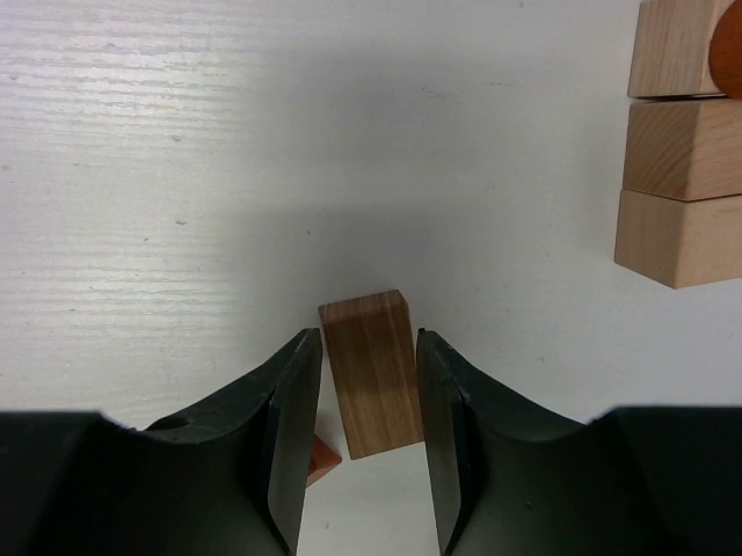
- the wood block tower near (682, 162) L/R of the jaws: Right
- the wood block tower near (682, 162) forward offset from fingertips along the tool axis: 38 mm
